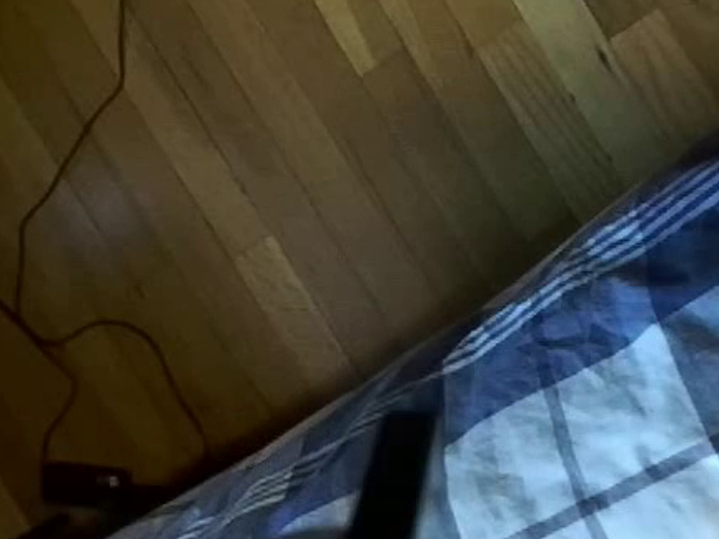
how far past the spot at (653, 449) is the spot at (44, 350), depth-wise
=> The spot at (44, 350) sits 100 cm further back.
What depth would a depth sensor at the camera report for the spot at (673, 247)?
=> Approximately 68 cm.
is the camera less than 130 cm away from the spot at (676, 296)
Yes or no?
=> yes
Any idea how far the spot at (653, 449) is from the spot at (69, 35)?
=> About 112 cm.
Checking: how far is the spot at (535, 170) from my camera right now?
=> Estimated at 136 cm.
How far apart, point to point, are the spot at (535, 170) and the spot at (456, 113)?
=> Roughly 11 cm in a straight line.
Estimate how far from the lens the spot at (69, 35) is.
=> Its depth is about 156 cm.
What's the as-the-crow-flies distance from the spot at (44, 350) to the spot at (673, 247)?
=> Estimated: 113 cm.
